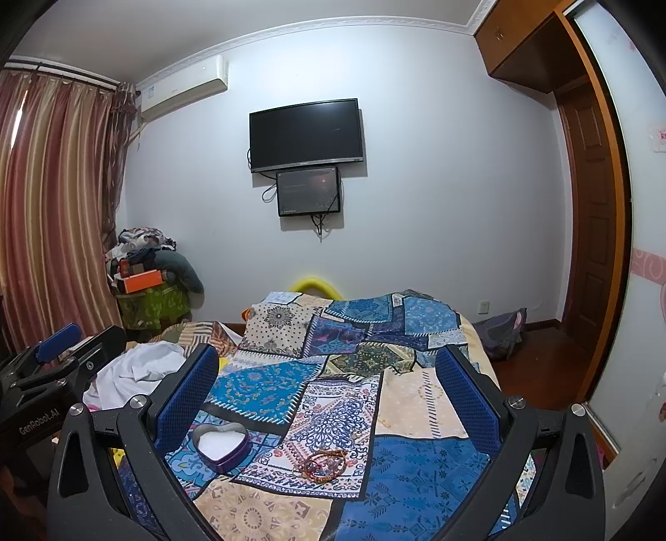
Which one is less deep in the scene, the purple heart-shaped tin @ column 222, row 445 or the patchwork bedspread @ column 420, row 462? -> The patchwork bedspread.
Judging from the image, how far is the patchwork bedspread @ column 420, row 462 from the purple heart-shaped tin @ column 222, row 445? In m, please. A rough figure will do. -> 0.31m.
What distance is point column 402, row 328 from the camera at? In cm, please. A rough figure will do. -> 84cm.
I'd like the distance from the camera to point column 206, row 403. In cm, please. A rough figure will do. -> 45cm.
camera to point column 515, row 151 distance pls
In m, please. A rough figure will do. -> 1.32m.
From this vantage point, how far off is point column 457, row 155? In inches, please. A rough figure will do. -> 55in.
